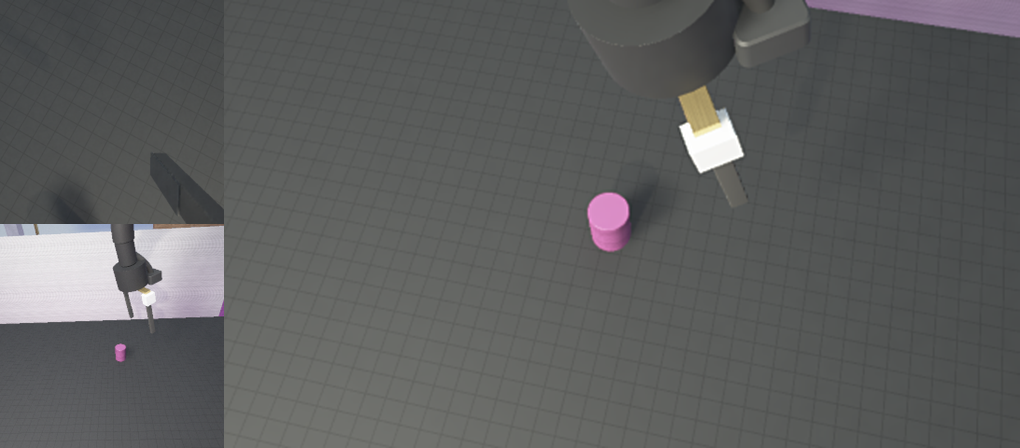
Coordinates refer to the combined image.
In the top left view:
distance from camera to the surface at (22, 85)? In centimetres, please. 20.6
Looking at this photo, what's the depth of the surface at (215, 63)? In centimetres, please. 22.7
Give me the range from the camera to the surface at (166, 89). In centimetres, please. 21.9
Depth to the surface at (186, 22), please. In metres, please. 0.230
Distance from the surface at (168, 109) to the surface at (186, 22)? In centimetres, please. 9.3
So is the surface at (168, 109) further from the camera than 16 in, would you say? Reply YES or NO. NO
